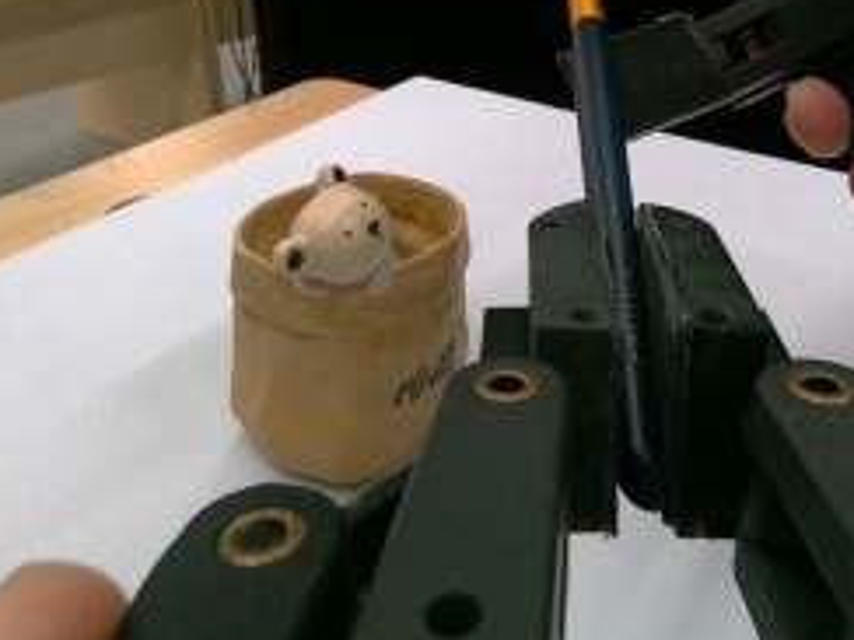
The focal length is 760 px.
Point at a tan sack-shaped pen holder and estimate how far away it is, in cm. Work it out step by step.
Location: (351, 354)
Edge pixels: (236, 328), (467, 328)
Size in the image = 467 - 236 = 231 px
Real size ≈ 7.4 cm
Depth = focal length * real size / size in the image = 760 * 7.4 / 231 = 24.3 cm
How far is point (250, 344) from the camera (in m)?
0.23
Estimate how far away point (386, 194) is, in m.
0.28
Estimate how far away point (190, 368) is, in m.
0.29
